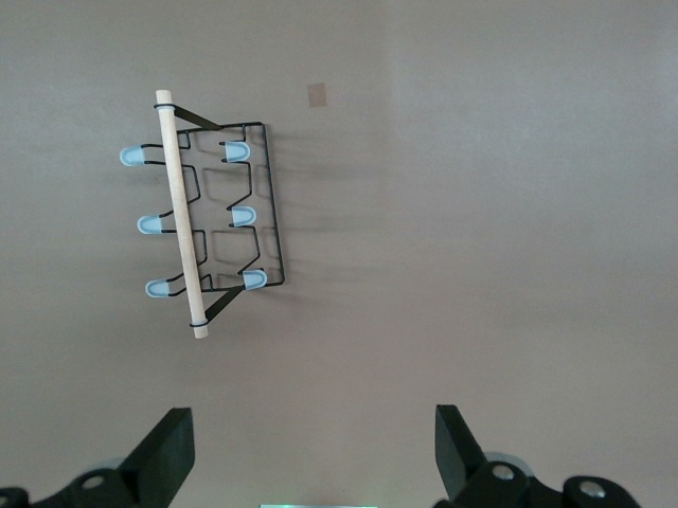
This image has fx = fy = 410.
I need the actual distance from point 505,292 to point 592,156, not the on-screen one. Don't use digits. Two hundred twenty-three millimetres
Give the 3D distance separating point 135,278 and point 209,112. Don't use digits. Two hundred sixty-five millimetres
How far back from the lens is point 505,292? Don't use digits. Six hundred one millimetres
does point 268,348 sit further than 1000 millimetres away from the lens Nope
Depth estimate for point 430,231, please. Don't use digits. Five hundred eighty-six millimetres
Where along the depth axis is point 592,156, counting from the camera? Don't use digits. Five hundred sixty-three millimetres
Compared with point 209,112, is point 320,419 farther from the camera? Yep
